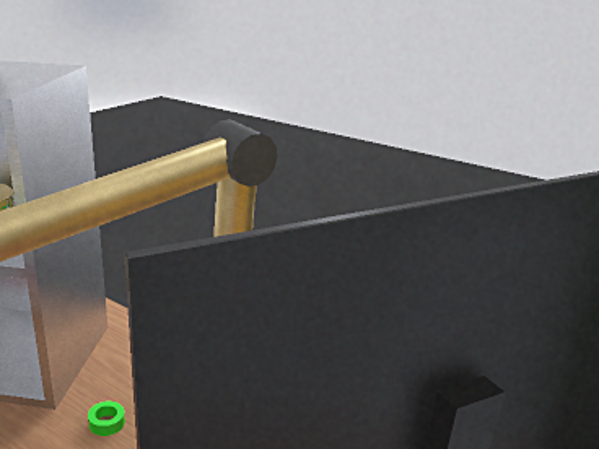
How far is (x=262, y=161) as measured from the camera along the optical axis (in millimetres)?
683

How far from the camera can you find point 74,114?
2.814ft

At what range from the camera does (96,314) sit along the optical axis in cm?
101.1

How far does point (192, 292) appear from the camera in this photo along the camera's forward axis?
379 millimetres

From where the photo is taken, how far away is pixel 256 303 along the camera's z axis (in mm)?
408

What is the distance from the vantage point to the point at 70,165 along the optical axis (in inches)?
33.82

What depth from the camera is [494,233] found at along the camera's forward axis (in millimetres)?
502

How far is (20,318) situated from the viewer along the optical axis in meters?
1.051

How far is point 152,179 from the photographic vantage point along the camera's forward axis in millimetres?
622
